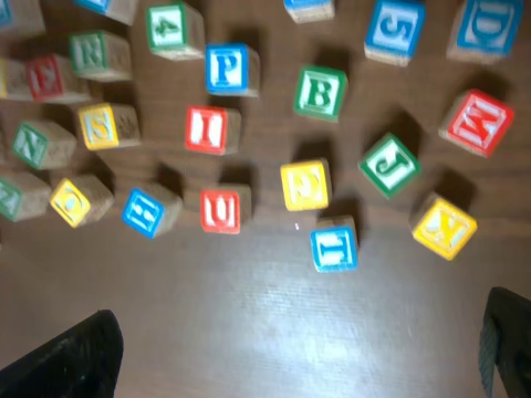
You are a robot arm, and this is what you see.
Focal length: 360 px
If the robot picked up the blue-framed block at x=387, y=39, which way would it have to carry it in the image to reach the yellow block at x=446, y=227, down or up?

down

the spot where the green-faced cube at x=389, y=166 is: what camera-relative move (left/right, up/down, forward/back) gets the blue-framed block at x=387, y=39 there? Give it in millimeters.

5 millimetres to the right, 78 millimetres down, 13 millimetres forward

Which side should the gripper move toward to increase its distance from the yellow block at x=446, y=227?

left

